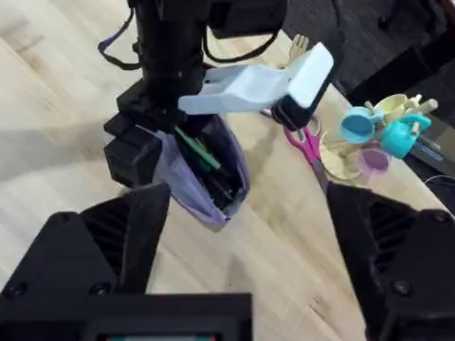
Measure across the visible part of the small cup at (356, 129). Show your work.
Real size ≈ 6.0 cm
Edge pixels: (350, 142), (367, 109)
Size in the image = √((367 − 350)² + (142 − 109)²) = 37 px
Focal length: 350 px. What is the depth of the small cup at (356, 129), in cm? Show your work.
Depth = focal length × real size ÷ size in the image = 350 × 6.0 ÷ 37 = 56.8 cm
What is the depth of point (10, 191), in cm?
43.7
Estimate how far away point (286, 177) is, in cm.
59.3
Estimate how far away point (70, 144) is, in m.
0.48
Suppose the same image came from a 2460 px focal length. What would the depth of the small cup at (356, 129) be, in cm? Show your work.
Depth = focal length × real size ÷ size in the image = 2460 × 6.0 ÷ 37 = 398.9 cm
